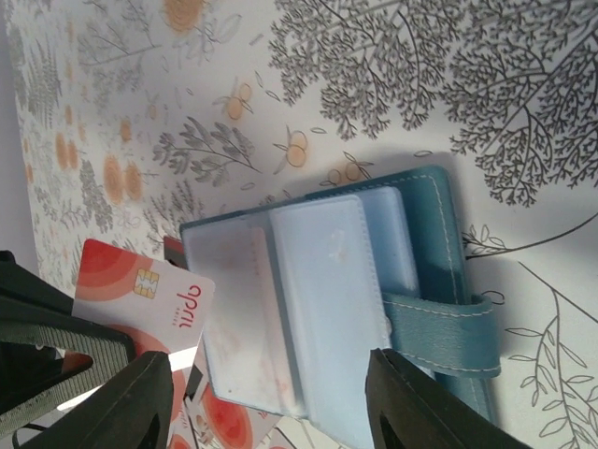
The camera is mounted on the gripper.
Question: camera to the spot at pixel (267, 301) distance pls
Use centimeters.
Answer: It's 18.2 centimeters away.

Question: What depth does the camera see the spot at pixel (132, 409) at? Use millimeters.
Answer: I'd estimate 72 millimeters.

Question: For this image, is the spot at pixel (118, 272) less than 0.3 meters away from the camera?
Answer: yes

